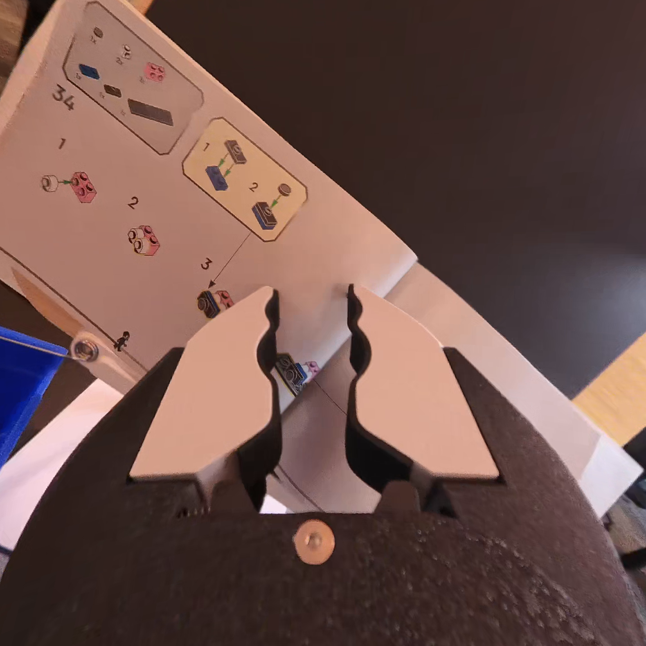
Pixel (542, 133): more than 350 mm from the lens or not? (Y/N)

N

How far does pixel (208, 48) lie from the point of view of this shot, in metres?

0.136

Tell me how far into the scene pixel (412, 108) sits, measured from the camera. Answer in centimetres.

14.6

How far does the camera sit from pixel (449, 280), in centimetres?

16.4

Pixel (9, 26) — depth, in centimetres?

214.2

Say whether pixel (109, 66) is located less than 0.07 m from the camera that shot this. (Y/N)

N

